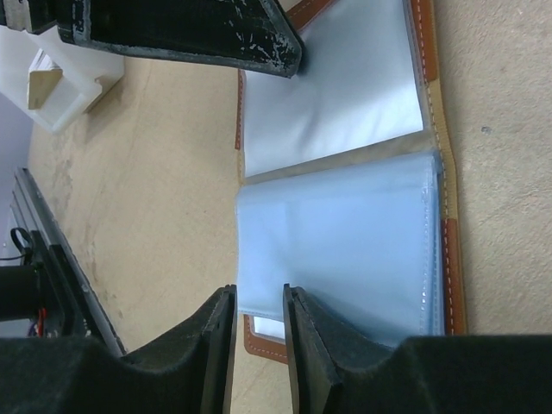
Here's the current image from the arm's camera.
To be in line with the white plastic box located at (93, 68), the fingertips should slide 14 centimetres to the left.
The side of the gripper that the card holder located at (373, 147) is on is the right.
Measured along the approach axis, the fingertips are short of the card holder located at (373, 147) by 3 centimetres.
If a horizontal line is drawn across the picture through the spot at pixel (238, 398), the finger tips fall above it.
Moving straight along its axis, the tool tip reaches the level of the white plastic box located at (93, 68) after 21 centimetres.
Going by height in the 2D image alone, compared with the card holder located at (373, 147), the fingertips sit lower.
